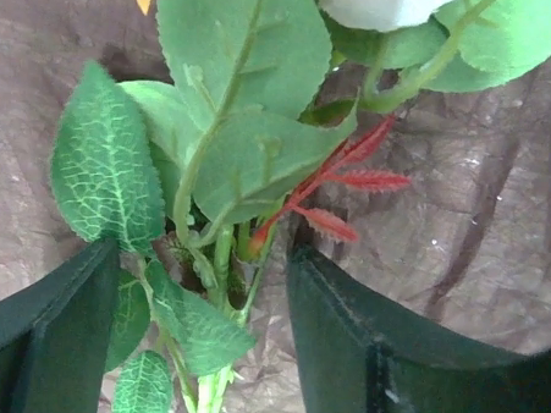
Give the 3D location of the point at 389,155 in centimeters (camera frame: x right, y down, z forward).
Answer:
(2.7, -1.3, 13.4)

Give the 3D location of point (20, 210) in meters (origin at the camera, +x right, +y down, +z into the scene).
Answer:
(-0.072, 0.001, 0.140)

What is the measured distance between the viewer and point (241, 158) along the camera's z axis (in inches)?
4.05

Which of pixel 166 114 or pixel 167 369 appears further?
pixel 167 369

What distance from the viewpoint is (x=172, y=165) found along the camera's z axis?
0.367 feet

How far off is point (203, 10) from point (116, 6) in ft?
0.133

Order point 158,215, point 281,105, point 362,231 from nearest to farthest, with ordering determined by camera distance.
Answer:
point 281,105 → point 158,215 → point 362,231

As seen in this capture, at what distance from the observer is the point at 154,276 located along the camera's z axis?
12.5 cm

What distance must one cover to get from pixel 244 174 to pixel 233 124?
0.035 feet

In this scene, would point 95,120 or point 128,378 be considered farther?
point 128,378

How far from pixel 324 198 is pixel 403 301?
37 mm

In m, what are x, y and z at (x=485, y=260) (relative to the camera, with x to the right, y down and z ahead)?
(0.053, 0.014, 0.144)

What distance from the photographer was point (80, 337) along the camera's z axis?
10.4 centimetres

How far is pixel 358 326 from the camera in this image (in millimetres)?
88

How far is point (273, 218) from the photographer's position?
0.119 m

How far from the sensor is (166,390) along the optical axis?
15.4cm

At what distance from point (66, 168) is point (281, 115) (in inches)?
2.01

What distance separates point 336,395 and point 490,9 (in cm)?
7.2

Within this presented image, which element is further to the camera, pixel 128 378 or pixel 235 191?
pixel 128 378

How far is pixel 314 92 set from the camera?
94 millimetres

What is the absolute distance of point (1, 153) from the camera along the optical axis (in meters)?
0.133

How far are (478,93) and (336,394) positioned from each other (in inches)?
2.99

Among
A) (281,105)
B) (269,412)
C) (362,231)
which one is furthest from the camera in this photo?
(269,412)
